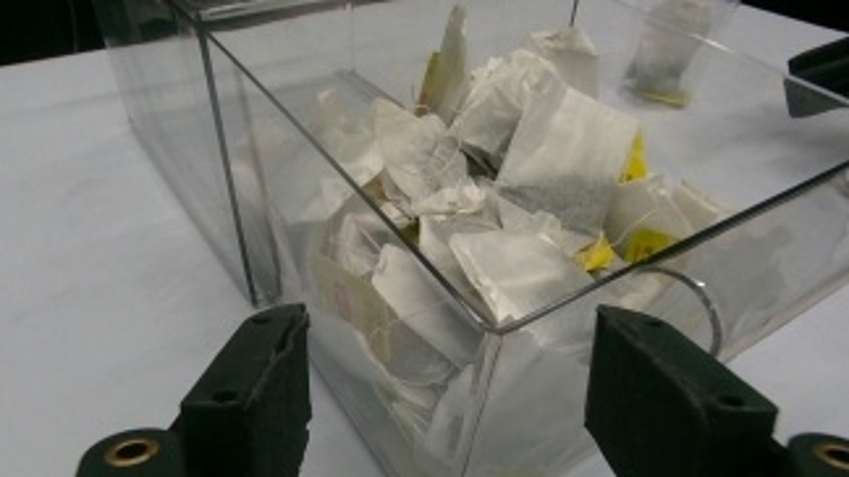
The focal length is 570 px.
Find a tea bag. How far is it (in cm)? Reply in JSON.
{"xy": [575, 137], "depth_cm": 19.6}
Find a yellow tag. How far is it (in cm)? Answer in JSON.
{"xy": [632, 174], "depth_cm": 20.9}
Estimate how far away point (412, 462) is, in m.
0.153
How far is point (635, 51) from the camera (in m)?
0.217
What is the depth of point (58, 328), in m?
0.223
